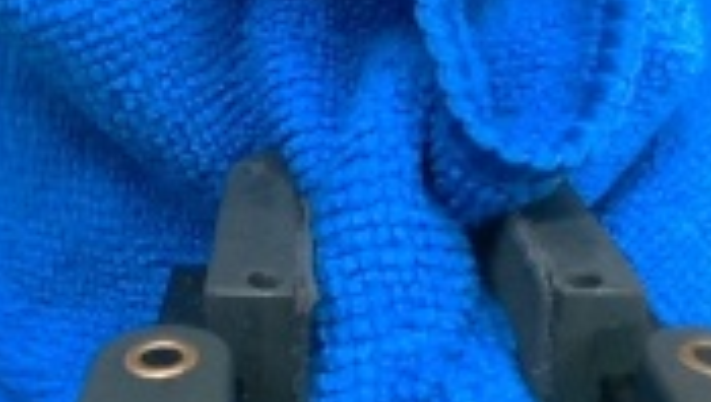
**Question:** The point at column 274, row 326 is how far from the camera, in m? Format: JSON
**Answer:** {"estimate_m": 0.074}

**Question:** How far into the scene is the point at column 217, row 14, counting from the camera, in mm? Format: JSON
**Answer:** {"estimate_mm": 99}

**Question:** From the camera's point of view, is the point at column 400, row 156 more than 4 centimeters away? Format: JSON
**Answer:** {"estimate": true}

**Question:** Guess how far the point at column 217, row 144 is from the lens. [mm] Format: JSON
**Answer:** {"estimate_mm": 102}

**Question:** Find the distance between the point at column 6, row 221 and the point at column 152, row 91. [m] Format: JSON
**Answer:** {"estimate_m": 0.042}

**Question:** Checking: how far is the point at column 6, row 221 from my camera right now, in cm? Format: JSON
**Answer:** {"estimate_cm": 12.6}

